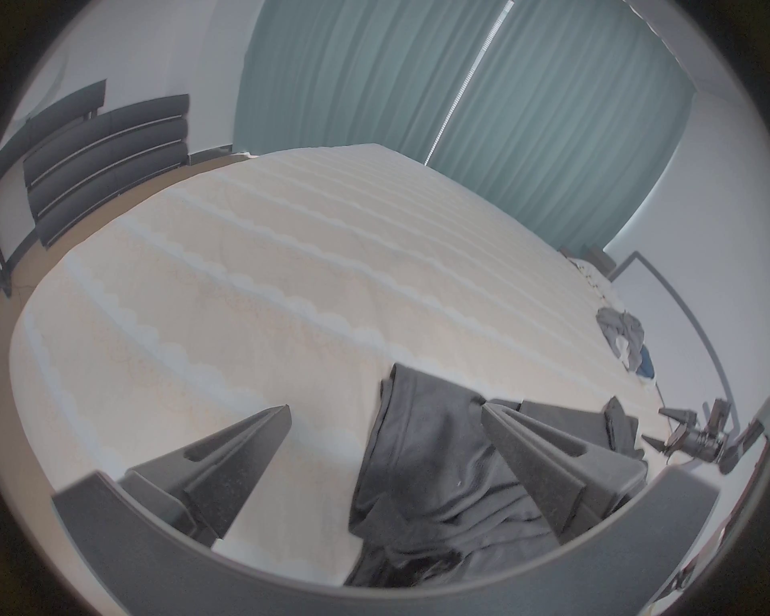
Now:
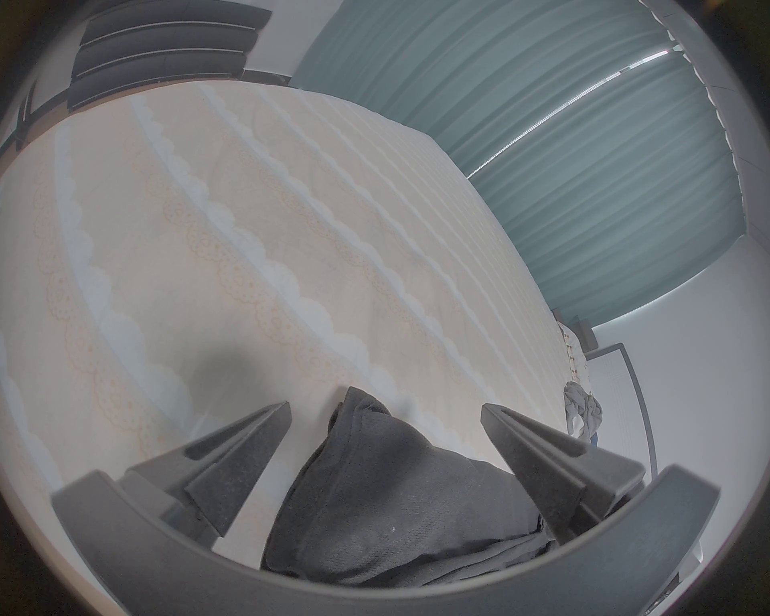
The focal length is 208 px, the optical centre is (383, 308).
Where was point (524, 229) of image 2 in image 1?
[499, 186]
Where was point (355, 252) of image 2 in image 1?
[347, 269]
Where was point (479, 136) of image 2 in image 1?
[420, 123]
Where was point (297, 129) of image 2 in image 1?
[265, 194]
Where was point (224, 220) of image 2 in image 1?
[246, 282]
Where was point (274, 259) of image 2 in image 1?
[291, 295]
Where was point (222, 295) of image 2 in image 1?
[265, 330]
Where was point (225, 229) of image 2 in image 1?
[250, 288]
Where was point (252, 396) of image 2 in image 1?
[308, 387]
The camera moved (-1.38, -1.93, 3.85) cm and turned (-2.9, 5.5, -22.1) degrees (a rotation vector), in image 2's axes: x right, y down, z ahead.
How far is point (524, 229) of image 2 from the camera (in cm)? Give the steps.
Match in image 1: (499, 186)
Lens distortion: too large to triangulate
Estimated depth ~ 120.8 cm
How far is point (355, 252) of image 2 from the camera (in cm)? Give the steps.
Match in image 1: (347, 269)
Lens distortion: small
With the camera's turn undone = (347, 269) rotated by (2.9, -5.5, 22.1) degrees = (346, 243)
Disparity in x = 346 - 355 = -9 px, too small to triangulate
Estimated depth ~ 16.2 cm
